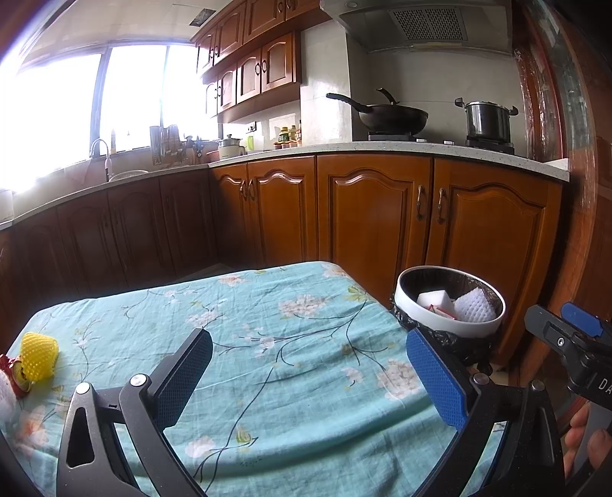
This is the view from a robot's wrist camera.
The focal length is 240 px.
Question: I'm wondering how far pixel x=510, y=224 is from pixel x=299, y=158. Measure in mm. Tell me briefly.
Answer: Estimated: 831 millimeters.

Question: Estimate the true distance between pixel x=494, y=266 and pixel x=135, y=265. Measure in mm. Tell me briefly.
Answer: Estimated: 1786 millimeters.

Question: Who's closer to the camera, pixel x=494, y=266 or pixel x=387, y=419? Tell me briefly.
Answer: I'd say pixel x=387, y=419.

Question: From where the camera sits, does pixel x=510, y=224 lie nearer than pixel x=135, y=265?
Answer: yep

